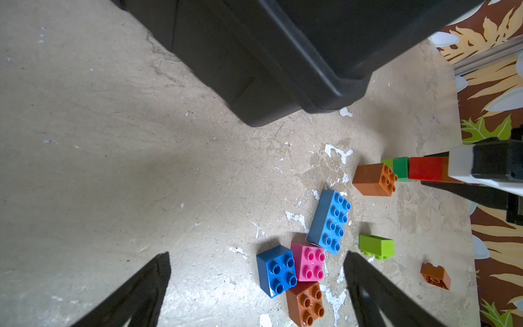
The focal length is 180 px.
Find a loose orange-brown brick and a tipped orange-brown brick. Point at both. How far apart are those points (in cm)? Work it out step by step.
Loose orange-brown brick: pixel (373, 178), depth ≈ 24.9 cm
Tipped orange-brown brick: pixel (434, 275), depth ≈ 32.7 cm
Gap in the image plane ≈ 23.1 cm
Depth gap = 32.7 − 24.9 = 7.8 cm
Straight-line distance = √(gap in the image plane² + depth gap²) = √(23.1² + 7.8²) = 24.4 cm
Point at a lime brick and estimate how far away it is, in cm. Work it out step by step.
Location: (376, 246)
Edge pixels: (374, 255), (378, 236)
Apparent size = √((378 − 374)² + (255 − 236)²) = 19 px
Actual size ≈ 2.5 cm
Depth = focal length × actual size / apparent size = 180 × 2.5 / 19 = 23.7 cm
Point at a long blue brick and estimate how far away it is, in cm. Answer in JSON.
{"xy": [330, 220], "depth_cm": 21.3}
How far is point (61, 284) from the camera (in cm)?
11.7
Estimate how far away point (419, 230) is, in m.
0.357
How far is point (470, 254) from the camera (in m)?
0.479
